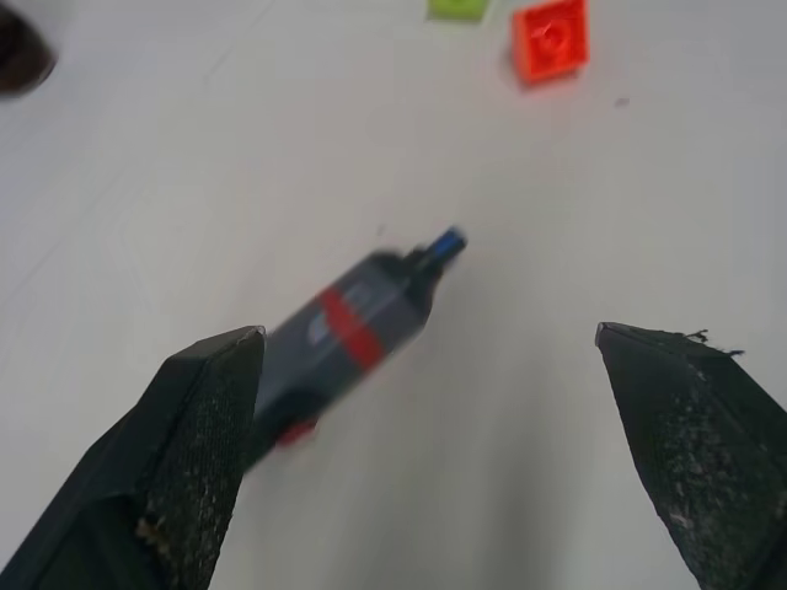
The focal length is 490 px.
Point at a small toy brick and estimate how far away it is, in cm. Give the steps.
Location: (547, 31)
Edge pixels: (513, 43), (586, 39)
Size in pixels = sqrt((586 - 513)**2 + (43 - 39)**2) = 73 px
True size ~ 3.3 cm
Depth = focal length * true size / size in pixels = 490 * 3.3 / 73 = 22.2 cm
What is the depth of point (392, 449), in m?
0.18
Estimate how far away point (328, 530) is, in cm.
16.7
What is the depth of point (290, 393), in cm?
16.8
